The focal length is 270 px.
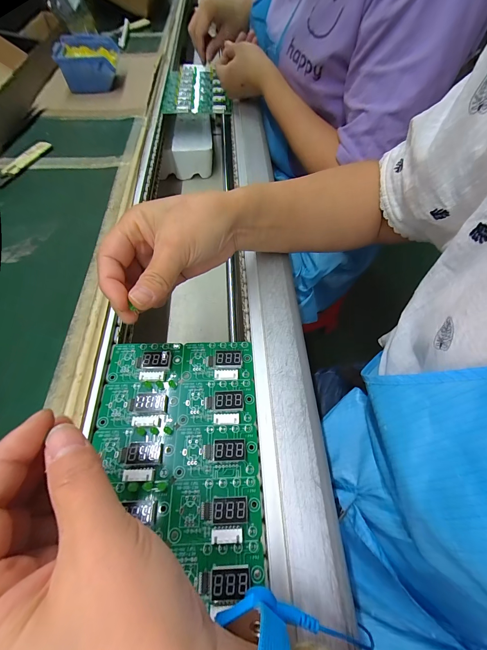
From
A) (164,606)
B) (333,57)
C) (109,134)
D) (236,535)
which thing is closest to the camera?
(164,606)

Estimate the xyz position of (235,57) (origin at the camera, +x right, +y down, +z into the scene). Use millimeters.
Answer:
(-12, -439, 447)

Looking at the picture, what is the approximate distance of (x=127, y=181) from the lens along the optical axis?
13.87 inches

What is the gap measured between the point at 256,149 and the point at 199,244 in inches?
11.61

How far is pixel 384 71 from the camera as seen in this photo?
0.32 metres

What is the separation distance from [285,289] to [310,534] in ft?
0.65

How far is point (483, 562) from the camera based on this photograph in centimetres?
15.9

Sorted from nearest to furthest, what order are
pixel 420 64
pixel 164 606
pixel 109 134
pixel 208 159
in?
pixel 164 606
pixel 420 64
pixel 109 134
pixel 208 159

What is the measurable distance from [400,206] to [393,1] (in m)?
0.22

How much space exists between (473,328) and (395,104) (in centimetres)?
29.7

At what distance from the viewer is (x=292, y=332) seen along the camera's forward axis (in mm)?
249

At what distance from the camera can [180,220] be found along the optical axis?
0.20 meters

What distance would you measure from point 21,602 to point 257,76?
2.080 feet

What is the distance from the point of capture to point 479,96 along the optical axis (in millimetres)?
182

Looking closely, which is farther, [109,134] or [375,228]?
[109,134]

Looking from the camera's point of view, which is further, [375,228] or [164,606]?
[375,228]

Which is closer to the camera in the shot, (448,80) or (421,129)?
(421,129)

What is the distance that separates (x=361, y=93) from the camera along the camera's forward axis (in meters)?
0.34

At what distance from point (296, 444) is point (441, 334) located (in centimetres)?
13.7

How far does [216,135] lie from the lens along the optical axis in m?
0.69

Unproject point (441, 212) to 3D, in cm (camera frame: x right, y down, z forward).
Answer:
(16.7, -9.5, 22.9)

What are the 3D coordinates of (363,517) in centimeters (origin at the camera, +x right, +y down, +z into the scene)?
(12.9, 20.6, 29.2)

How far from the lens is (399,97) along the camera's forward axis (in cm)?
31.6
